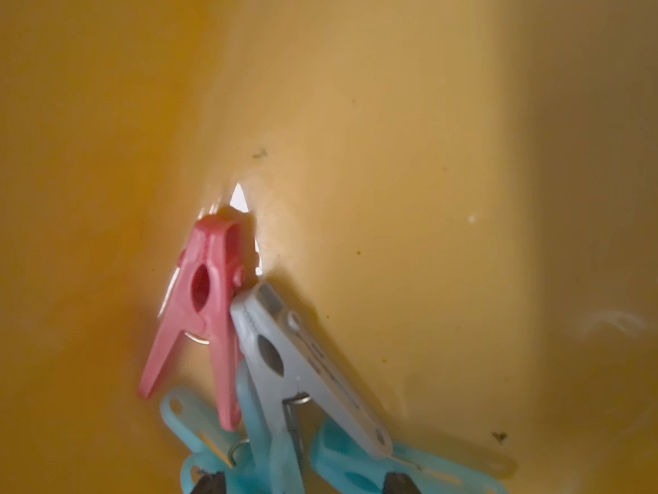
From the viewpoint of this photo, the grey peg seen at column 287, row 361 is 96 millimeters away.
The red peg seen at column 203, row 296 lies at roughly 99 millimeters from the camera.
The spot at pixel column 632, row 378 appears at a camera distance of 99 millimeters.
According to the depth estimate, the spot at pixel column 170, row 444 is 110 millimeters from the camera.
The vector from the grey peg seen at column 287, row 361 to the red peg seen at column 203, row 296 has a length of 28 millimeters.
